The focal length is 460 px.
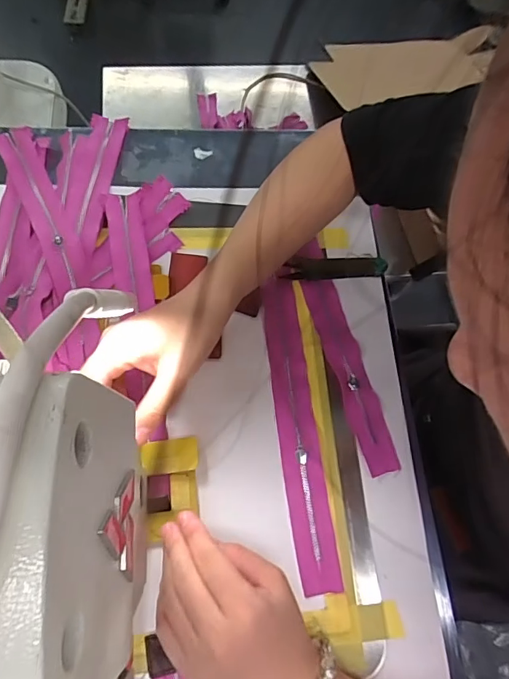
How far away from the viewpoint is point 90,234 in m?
0.420

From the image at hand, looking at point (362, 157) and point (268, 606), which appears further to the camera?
point (362, 157)

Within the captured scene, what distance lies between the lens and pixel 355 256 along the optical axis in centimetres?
44.8

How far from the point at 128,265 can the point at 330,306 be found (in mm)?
191

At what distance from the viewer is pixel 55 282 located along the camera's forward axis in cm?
37.1

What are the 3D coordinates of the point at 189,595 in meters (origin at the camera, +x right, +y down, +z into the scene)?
(-0.039, 0.151, 0.270)

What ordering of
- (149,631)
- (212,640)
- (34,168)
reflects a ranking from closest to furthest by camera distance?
(212,640) < (149,631) < (34,168)

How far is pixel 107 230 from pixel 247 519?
0.288m

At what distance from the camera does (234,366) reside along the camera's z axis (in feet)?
1.318

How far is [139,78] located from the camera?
2.762 ft

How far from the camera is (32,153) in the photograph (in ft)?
1.507

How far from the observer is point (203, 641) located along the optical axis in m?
0.257

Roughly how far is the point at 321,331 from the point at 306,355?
2.9 cm

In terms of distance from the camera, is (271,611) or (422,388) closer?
(271,611)

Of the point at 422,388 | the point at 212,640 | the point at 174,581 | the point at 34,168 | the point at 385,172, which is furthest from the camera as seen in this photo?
the point at 422,388

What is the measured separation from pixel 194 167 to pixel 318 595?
410 millimetres

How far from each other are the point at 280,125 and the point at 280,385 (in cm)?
63.4

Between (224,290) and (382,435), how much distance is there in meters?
0.187

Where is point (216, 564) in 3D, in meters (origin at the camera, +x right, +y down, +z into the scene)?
(-0.023, 0.137, 0.278)

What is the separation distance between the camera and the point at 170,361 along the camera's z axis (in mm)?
306

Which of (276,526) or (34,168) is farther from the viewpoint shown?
(34,168)

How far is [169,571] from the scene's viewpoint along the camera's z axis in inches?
11.47

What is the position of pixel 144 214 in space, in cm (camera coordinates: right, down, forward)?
(-10.6, -12.0, 43.8)
